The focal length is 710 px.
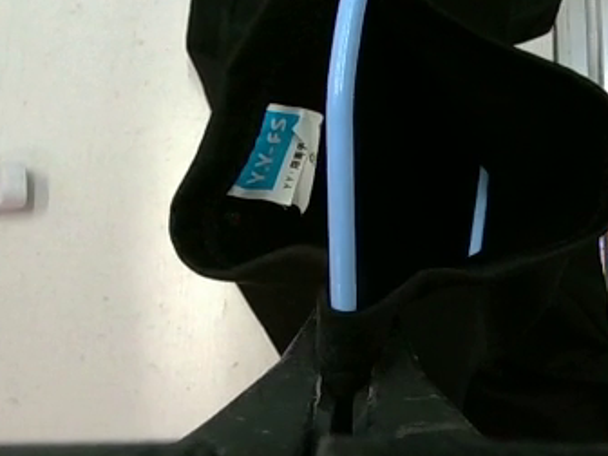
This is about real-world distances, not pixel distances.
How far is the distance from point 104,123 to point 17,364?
0.563 feet

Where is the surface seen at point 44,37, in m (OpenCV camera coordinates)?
(-0.184, -0.136, 0.535)

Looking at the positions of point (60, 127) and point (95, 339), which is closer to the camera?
point (95, 339)

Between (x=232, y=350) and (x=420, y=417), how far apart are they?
1.259 feet

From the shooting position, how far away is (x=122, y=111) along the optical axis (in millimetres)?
511

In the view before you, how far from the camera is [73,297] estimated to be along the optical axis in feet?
1.612

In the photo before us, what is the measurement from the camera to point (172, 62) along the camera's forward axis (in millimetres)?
510

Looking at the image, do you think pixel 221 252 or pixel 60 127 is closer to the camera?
pixel 221 252

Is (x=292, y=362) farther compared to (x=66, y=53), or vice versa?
(x=66, y=53)

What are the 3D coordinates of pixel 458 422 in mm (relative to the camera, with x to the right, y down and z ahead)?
(19, 24, 86)

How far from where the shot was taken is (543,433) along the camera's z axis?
1.316 feet

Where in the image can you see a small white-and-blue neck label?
(275, 154)

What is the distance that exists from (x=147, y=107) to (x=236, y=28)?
0.082 metres

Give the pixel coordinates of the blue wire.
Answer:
(346, 78)

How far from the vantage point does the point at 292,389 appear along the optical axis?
9.9cm

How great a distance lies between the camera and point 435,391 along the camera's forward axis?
9.6cm

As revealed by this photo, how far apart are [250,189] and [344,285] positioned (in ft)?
0.238

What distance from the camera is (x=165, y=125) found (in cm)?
50.2

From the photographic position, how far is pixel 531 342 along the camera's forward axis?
415 millimetres

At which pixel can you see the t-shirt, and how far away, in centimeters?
(509, 152), 18.5 centimeters
